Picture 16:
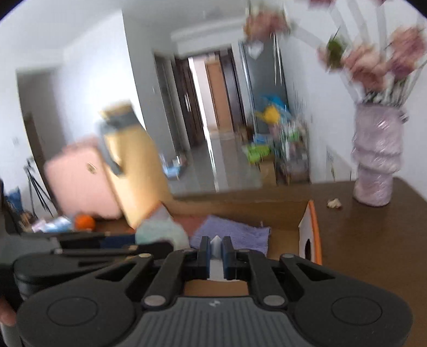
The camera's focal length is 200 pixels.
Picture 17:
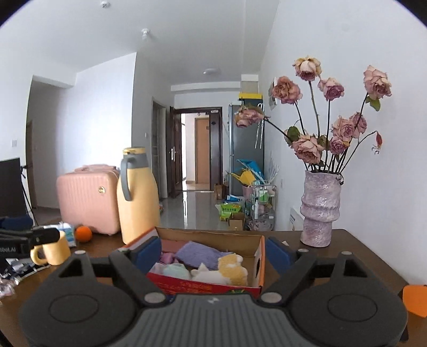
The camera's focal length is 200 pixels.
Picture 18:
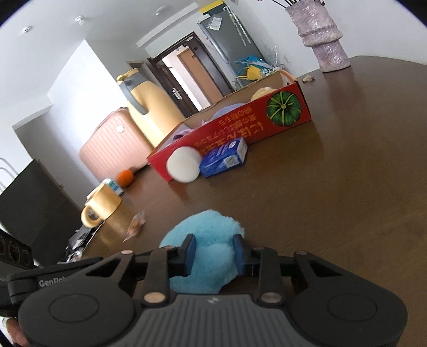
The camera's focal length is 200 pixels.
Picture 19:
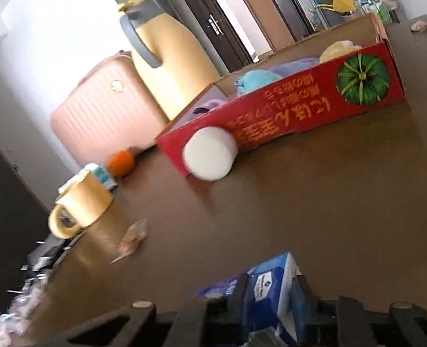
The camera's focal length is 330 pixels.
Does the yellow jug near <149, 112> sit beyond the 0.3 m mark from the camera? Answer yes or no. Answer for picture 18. Yes
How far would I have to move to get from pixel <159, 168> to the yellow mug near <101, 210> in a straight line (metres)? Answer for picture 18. Straight line: 0.26 m.
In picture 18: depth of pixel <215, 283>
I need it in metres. About 0.13 m from the camera.
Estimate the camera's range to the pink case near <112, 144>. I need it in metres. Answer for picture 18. 0.65 m from the camera.
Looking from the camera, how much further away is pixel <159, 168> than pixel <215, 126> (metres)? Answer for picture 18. by 0.08 m
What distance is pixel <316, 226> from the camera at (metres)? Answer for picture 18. Pixel <316, 226> sits about 0.15 m away.
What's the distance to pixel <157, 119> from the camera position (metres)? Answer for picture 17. The camera is 3.85 m from pixel <157, 119>.
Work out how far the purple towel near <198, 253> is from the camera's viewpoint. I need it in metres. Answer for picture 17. Roughly 0.49 m from the viewpoint.
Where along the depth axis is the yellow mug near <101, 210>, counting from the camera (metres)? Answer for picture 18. 0.51 m or so.
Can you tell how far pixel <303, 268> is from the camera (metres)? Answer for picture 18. Maybe 0.08 m.
